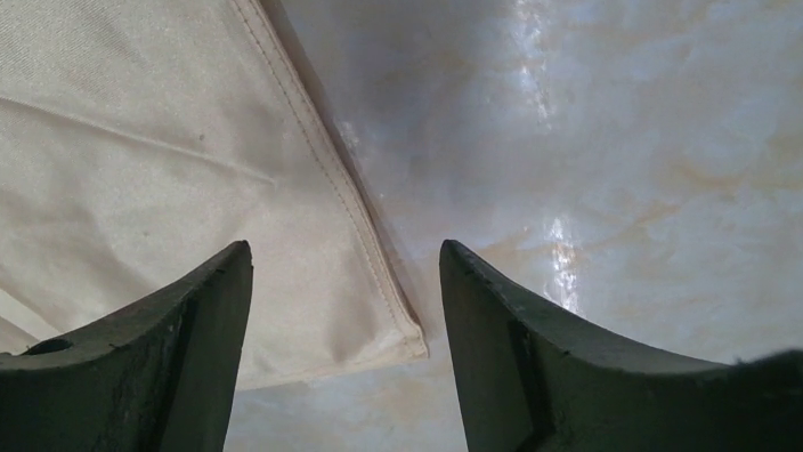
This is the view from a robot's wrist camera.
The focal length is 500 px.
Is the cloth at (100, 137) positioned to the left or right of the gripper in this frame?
left
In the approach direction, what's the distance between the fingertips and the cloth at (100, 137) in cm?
3.3
